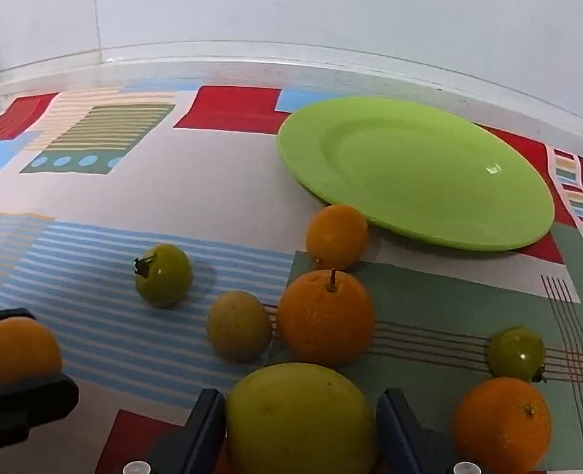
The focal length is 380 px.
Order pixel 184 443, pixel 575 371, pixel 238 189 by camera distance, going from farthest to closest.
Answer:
pixel 238 189 → pixel 575 371 → pixel 184 443

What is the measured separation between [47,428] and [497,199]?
1.017 feet

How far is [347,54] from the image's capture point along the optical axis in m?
0.360

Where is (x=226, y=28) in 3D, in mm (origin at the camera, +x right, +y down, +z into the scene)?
(-69, -226, 363)

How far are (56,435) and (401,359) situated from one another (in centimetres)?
15.8

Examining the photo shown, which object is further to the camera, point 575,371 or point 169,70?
point 169,70

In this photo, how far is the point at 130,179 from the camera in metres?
0.265

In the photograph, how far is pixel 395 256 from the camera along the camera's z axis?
0.700 ft

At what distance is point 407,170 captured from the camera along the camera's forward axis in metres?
0.280

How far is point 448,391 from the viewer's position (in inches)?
5.84

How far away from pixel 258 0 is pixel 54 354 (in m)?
0.367

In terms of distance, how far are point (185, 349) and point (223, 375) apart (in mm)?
22

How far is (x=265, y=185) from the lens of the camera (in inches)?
10.28

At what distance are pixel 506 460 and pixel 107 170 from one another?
312 mm

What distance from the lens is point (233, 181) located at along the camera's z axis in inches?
10.41

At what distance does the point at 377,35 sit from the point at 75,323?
35.8cm

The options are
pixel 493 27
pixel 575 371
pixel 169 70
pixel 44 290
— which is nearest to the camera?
pixel 575 371

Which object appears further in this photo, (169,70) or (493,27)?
(169,70)

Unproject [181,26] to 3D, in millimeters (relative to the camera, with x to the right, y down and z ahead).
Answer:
(-120, -237, 365)

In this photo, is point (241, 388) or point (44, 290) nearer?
point (241, 388)

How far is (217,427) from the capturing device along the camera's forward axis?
99 mm

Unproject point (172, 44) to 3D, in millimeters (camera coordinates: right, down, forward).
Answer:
(-133, -222, 380)

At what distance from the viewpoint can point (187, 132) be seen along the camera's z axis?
32.4 centimetres
